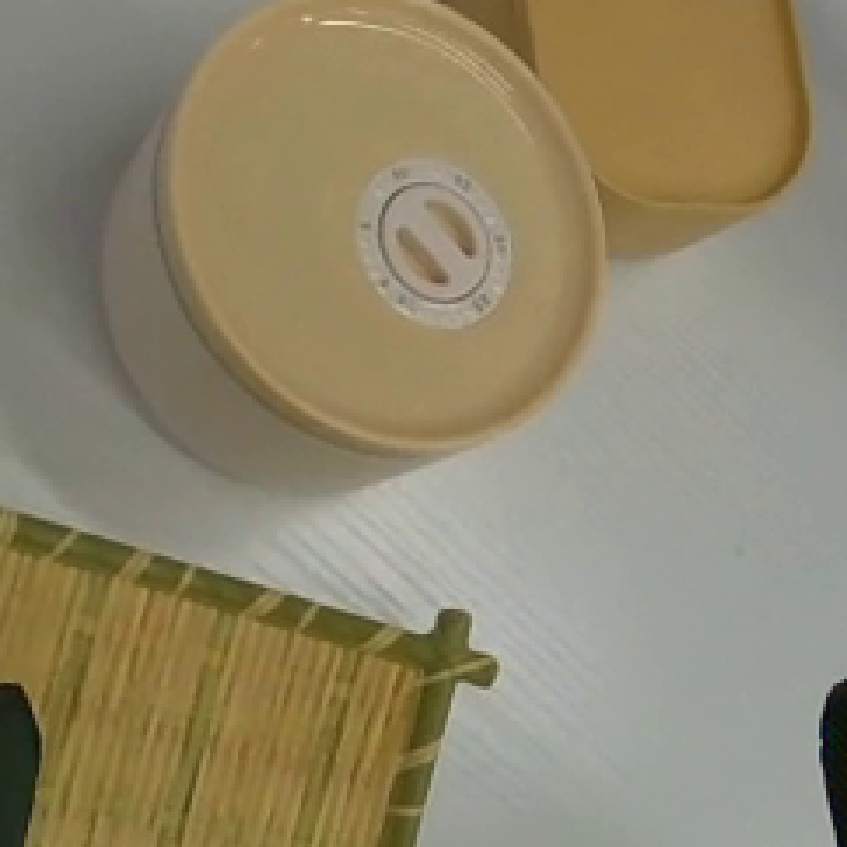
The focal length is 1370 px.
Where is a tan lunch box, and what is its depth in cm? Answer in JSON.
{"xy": [670, 50], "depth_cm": 40.1}
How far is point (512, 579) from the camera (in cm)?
40.4
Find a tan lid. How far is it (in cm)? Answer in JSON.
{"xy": [372, 225], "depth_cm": 32.3}
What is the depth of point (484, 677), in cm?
36.2
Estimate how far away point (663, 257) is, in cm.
44.9
